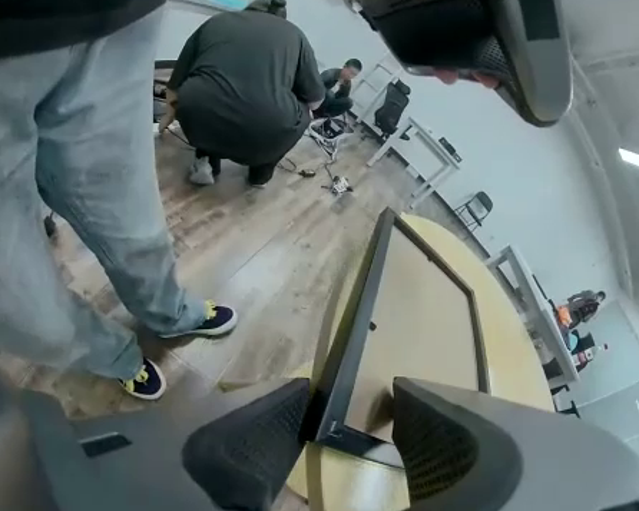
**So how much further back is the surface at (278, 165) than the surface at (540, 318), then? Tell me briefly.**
0.954 m farther.

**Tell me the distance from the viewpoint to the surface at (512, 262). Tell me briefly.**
Looks like 0.875 m.

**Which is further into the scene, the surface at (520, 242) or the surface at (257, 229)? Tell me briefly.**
The surface at (520, 242) lies farther out.

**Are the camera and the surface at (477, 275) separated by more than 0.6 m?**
No

